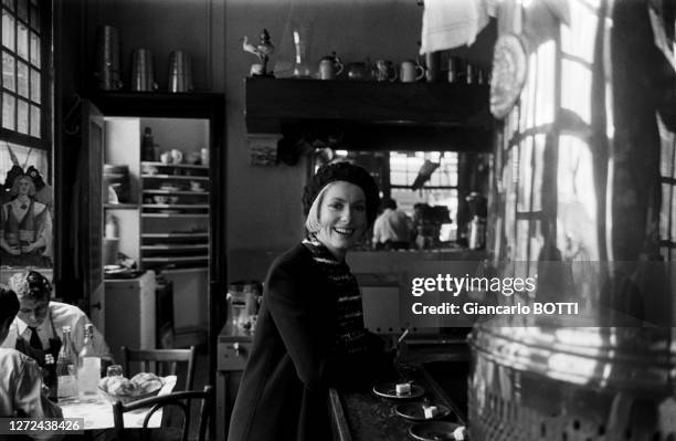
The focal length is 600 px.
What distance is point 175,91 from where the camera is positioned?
3.17 meters

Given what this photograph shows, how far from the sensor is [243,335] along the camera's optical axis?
2396mm

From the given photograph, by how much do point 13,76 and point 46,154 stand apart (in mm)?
419

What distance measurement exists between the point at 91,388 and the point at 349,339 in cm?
99

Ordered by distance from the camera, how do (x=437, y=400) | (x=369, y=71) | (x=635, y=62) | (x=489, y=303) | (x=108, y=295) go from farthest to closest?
(x=108, y=295) → (x=369, y=71) → (x=437, y=400) → (x=489, y=303) → (x=635, y=62)

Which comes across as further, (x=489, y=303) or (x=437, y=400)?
(x=437, y=400)

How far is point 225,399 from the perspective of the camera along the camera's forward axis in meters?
2.36

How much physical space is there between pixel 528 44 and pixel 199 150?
484 centimetres

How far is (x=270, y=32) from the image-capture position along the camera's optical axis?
323 centimetres

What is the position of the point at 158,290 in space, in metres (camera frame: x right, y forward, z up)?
(-1.26, 4.23, -0.49)

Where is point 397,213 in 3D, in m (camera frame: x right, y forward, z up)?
(0.32, 3.27, 0.04)

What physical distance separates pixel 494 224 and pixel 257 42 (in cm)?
303

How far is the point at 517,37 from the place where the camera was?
41 cm

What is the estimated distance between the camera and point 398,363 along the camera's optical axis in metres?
1.31

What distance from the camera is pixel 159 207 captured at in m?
4.76

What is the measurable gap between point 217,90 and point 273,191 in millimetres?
629

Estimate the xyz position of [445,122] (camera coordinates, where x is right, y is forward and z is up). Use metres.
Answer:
(0.45, 2.52, 0.41)

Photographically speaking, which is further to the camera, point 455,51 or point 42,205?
point 455,51

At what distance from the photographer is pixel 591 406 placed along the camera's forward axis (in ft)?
1.11

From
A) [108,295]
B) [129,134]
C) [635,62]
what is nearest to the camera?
[635,62]

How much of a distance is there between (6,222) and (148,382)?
86 centimetres

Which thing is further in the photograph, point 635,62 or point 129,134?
point 129,134

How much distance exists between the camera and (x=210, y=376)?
306cm
